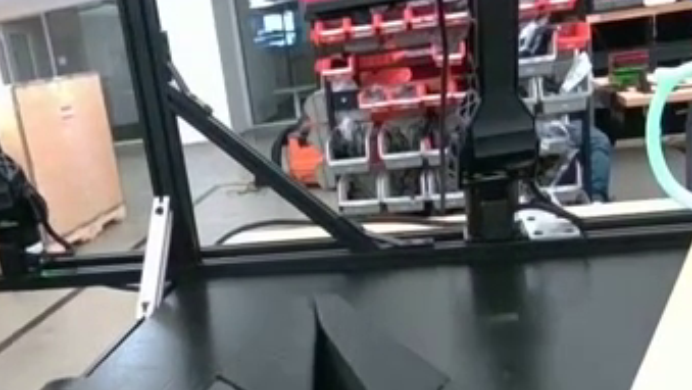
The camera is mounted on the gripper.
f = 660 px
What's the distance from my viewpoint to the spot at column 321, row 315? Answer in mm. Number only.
95
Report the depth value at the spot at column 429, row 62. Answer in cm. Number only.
217.3
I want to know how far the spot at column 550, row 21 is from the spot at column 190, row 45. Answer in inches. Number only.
129.9
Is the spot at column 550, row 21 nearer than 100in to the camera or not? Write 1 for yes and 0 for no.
1
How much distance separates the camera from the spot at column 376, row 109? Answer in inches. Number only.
85.2
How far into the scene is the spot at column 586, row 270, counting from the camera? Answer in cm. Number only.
66.9
